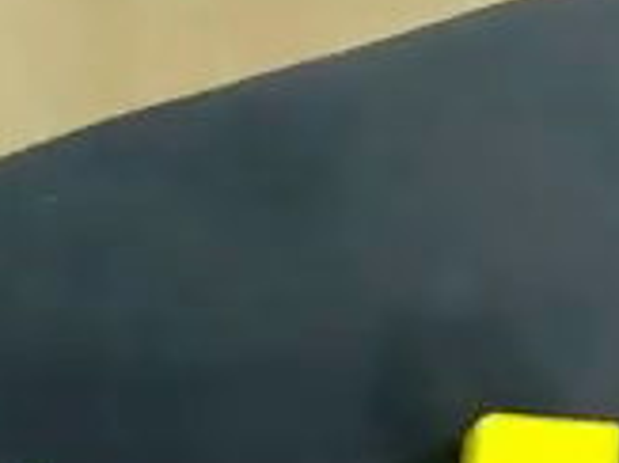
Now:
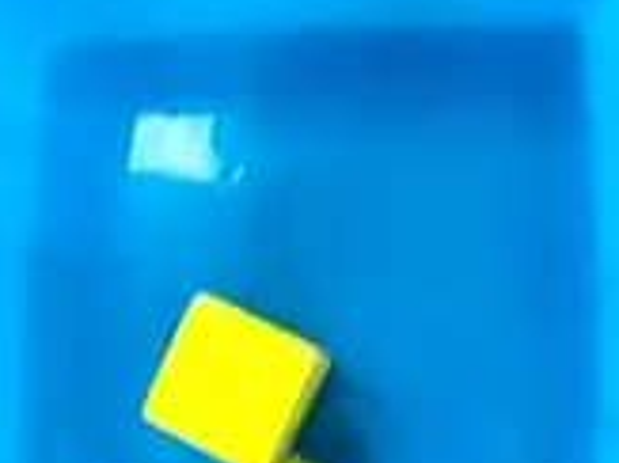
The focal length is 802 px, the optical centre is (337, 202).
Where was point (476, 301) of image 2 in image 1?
out of view
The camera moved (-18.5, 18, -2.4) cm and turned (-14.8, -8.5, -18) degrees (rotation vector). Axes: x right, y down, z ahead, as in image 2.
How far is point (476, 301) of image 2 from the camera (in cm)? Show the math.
In image 1: out of view, so can't triangulate
Estimated depth ≈ 19.6 cm
